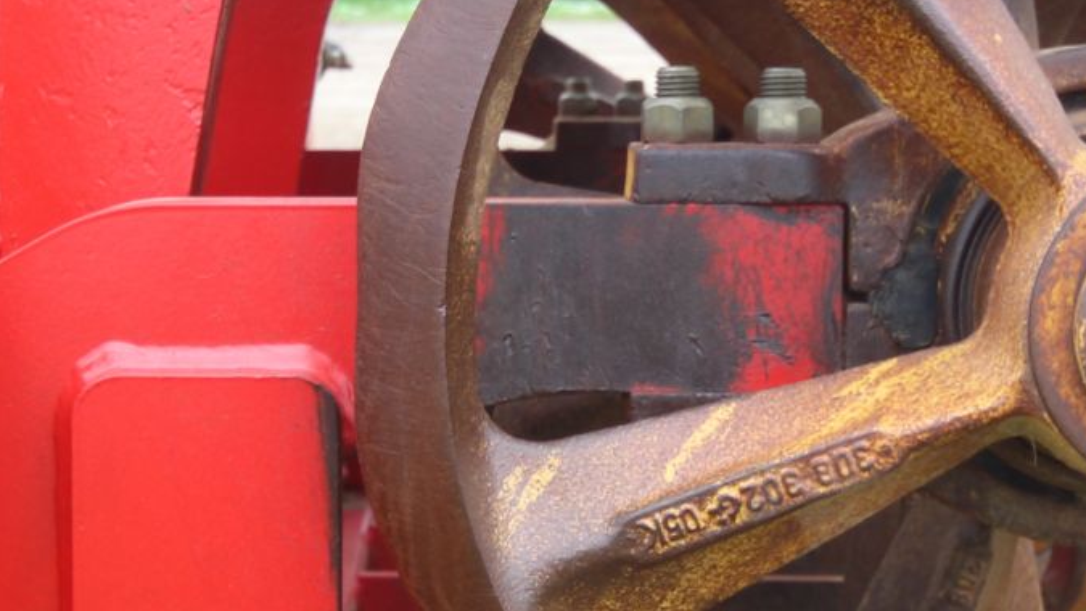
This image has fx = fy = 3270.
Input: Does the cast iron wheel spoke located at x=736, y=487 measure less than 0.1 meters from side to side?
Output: yes
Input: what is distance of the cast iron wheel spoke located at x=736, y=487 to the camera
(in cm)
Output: ~114.1 centimeters
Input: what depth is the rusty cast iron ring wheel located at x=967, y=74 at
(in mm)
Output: ~1127 millimeters
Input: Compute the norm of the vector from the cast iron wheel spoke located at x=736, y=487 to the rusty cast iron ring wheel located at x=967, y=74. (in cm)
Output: ~16.4 centimeters
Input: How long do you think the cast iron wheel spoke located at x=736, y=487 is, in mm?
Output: ~189 millimeters
